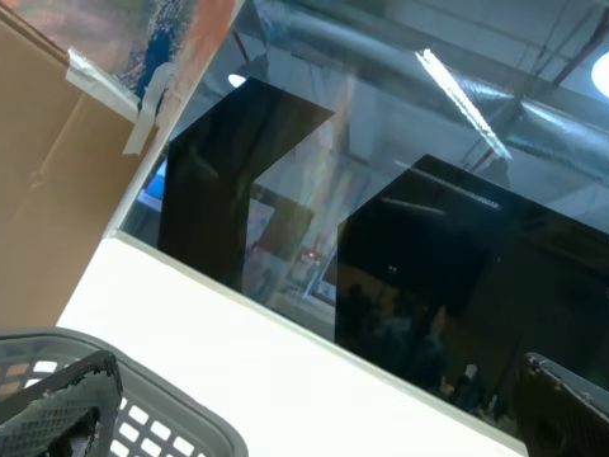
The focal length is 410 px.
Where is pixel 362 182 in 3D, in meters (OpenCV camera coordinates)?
(0.120, -0.096, 0.852)

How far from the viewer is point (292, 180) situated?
869 mm

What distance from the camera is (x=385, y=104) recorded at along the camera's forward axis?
86.6 cm

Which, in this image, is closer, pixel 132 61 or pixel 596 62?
pixel 132 61

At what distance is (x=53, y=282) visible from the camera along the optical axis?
774 mm

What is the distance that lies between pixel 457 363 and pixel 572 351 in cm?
21.9

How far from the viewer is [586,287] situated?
0.778m

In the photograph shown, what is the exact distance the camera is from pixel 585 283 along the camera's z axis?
0.779m

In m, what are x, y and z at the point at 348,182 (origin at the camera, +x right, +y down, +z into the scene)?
(0.091, -0.096, 0.855)

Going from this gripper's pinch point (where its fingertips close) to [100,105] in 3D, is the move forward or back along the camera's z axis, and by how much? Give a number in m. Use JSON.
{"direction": "forward", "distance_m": 0.592}

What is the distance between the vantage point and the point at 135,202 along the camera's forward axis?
0.893 metres

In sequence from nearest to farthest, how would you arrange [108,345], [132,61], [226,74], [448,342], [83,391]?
[83,391] < [108,345] < [132,61] < [448,342] < [226,74]

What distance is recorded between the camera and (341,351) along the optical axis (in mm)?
799

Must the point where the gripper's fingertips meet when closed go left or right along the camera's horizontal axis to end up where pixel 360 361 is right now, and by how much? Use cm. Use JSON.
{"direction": "right", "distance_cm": 10.8}

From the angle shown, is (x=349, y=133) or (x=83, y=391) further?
(x=349, y=133)

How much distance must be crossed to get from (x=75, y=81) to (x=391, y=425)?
0.776 metres

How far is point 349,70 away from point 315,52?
87 mm

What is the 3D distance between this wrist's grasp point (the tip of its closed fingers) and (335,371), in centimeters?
72.4

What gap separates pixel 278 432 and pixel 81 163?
1.946ft

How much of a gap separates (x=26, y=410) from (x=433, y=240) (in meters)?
0.812

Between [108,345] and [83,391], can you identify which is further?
[108,345]

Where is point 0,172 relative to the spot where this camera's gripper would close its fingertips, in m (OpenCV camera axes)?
(-0.422, -0.112, 0.479)

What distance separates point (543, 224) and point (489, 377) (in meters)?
0.319

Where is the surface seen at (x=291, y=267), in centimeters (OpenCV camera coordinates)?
(-2.7, 7.9, 84.5)

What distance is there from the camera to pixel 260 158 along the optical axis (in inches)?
34.77

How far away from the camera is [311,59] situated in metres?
0.898

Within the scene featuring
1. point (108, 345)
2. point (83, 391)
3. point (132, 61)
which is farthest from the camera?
point (132, 61)
